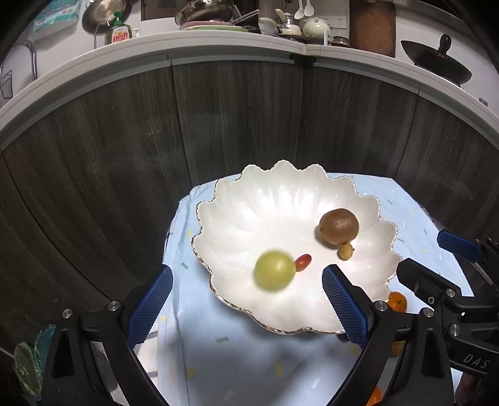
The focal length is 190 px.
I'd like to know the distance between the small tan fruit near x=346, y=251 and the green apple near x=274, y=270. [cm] ~12.1 cm.
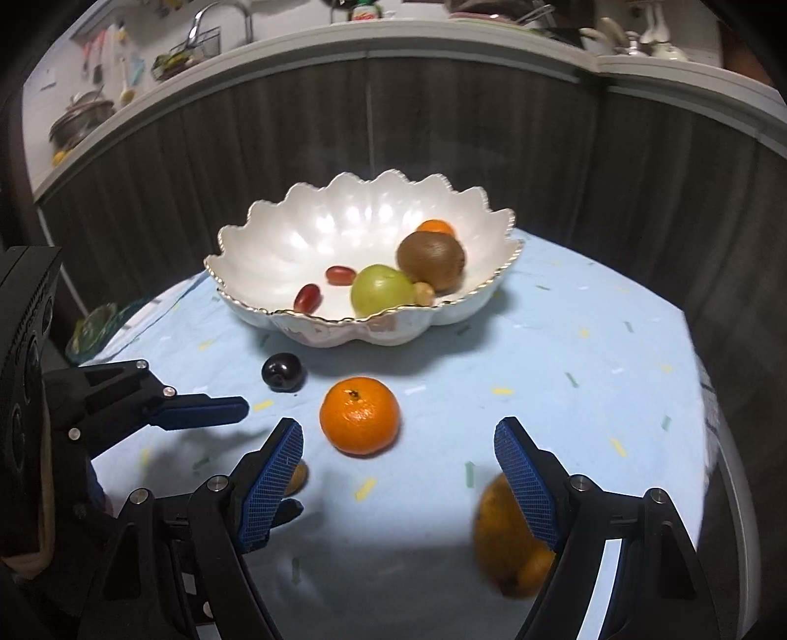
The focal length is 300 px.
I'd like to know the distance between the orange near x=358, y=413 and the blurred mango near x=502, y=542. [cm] ~9.8 cm.
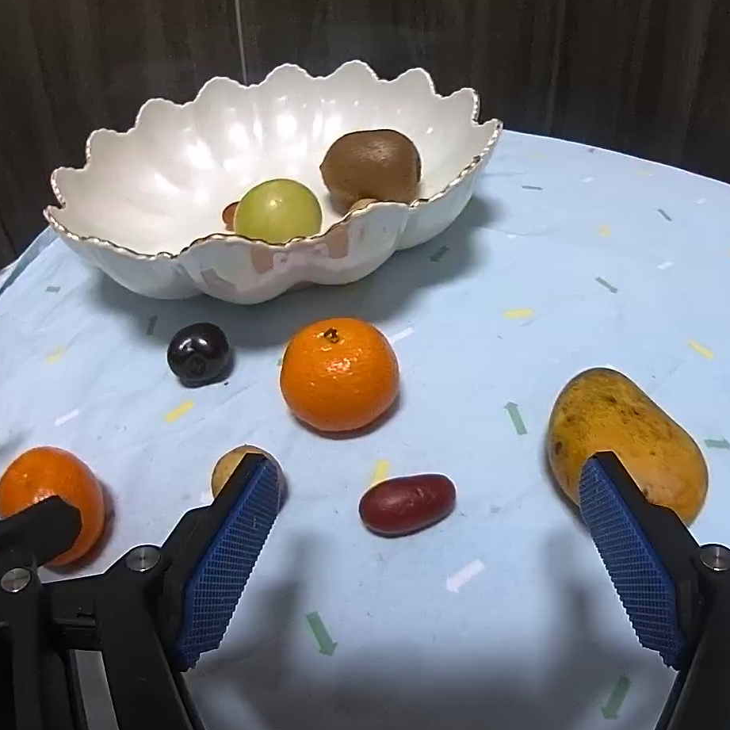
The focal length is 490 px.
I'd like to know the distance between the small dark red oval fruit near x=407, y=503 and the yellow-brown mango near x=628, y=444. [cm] ~7.4 cm.
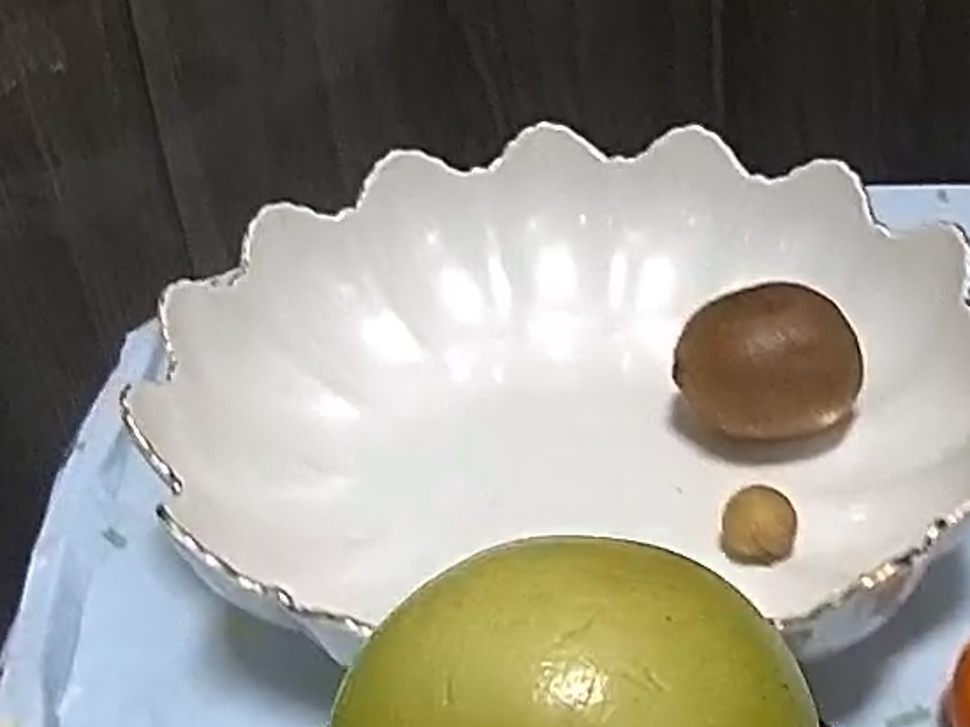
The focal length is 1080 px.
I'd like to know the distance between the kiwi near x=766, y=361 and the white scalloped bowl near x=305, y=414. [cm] ~16.3 cm.
